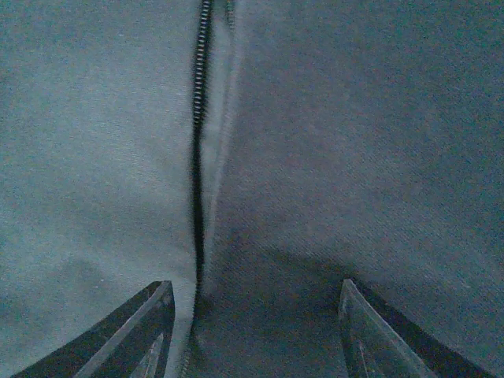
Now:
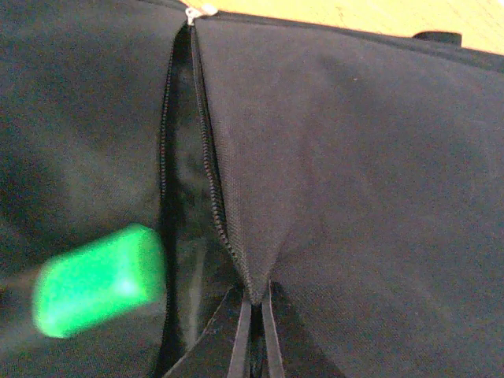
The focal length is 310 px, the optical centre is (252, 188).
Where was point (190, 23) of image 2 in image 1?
out of view
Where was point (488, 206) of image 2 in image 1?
out of view
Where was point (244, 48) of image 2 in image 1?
out of view
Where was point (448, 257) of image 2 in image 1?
out of view
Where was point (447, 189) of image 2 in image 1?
out of view
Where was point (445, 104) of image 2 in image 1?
out of view
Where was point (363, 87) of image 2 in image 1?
out of view
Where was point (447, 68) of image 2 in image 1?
out of view
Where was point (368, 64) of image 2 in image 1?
out of view
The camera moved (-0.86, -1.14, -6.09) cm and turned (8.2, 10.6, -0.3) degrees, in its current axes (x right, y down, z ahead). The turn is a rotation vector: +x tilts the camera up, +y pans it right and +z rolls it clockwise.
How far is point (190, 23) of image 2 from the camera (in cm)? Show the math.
Same point in image 1: out of view, so can't triangulate
Depth by eye ≈ 27.7 cm
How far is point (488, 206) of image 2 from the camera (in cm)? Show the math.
Same point in image 1: out of view, so can't triangulate
Depth by eye ≈ 21.6 cm
